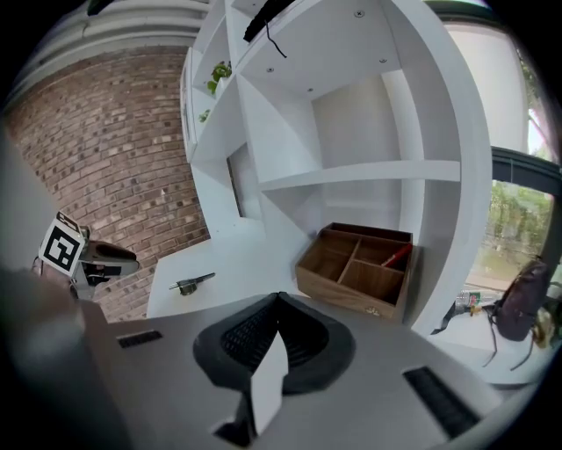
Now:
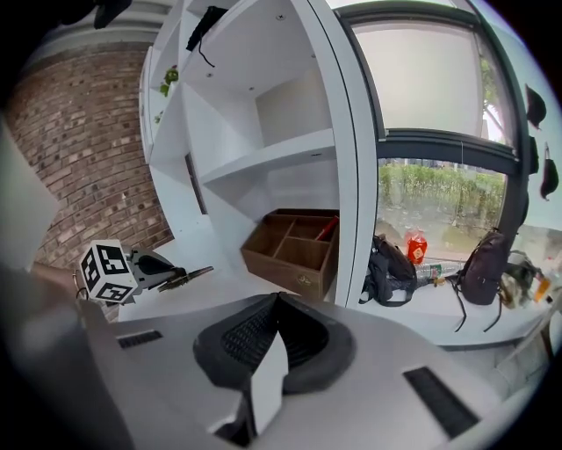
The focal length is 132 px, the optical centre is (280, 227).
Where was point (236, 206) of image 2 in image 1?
[292, 218]
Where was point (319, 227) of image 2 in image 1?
[386, 251]
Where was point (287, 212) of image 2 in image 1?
[345, 228]
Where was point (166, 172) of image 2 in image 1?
[207, 172]
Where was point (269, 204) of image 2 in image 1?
[322, 216]
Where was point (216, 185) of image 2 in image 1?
[275, 193]
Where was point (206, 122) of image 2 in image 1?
[267, 121]
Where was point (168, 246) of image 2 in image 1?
[204, 246]
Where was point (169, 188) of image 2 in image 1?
[209, 188]
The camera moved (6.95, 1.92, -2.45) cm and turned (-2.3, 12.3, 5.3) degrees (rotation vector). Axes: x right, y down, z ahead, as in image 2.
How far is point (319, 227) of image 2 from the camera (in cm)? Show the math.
Same point in image 1: (386, 251)
Lens distortion: too large to triangulate
Estimated depth ≈ 26.8 cm
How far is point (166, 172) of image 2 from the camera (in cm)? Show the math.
Same point in image 1: (207, 172)
Lens distortion: too large to triangulate
Estimated depth ≈ 63.2 cm
